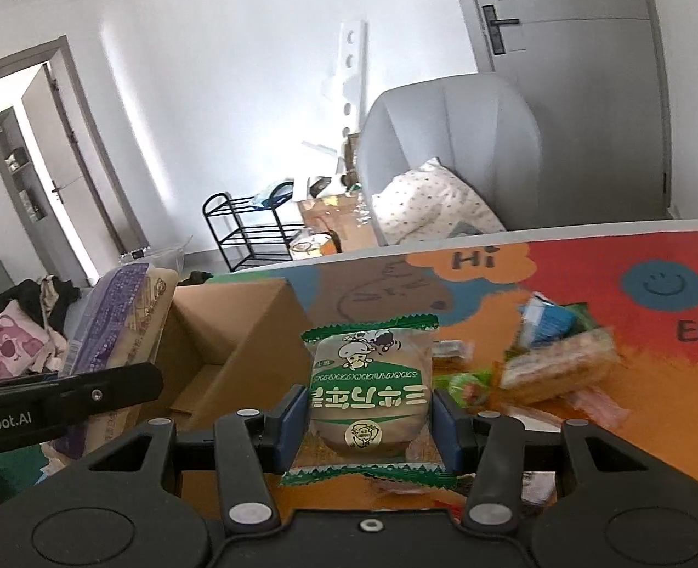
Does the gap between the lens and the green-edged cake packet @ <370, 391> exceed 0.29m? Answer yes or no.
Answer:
no
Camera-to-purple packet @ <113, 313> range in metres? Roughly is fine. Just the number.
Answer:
0.17
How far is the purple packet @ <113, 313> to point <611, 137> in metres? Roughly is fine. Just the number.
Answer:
1.97
